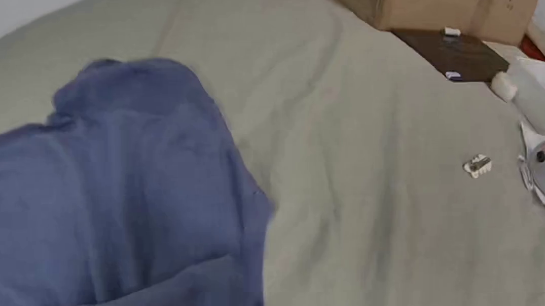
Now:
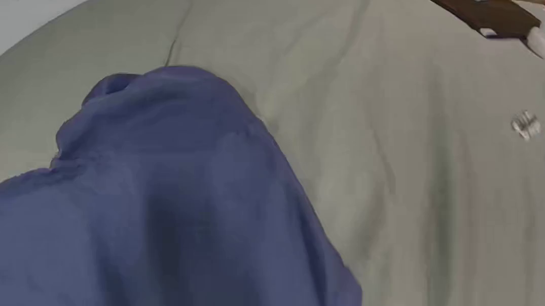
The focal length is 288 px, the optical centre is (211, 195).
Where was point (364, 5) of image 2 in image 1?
[336, 37]
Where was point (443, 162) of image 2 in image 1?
[390, 194]
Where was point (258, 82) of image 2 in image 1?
[224, 108]
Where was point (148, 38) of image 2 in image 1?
[125, 53]
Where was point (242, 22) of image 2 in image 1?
[216, 46]
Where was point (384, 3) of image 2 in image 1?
[355, 38]
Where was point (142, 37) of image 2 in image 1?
[119, 51]
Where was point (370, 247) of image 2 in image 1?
[314, 270]
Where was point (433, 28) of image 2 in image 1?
[399, 64]
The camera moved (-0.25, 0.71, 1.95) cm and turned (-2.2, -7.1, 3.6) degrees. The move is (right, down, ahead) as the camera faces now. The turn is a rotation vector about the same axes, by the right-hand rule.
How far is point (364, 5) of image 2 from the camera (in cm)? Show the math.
In image 1: (336, 37)
Lens distortion: too large to triangulate
Estimated depth ≈ 31.3 cm
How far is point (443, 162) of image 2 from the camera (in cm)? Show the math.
In image 1: (390, 194)
Lens distortion: too large to triangulate
Estimated depth ≈ 18.0 cm
